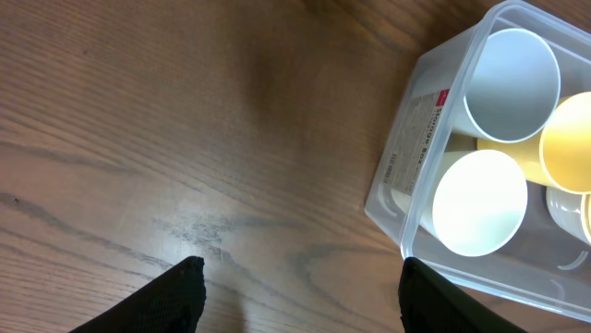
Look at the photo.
**Question:** How far should I advance the hand so its fingertips are level with the pale white cup near 476,202? Give it in cm.
**Answer:** Roughly 11.2 cm.

**Question:** Which direction, left or right, aligns the end effector with the pale white cup near 476,202?
**Answer:** Right, that's it.

**Question:** Looking at this frame, should the TCP go left to align with the container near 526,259? Yes or no?
**Answer:** No.

**Question:** Report the distance the container lies ahead of the fingertips along the gripper's heading. Give it in cm.
**Answer:** It's 18.4 cm.

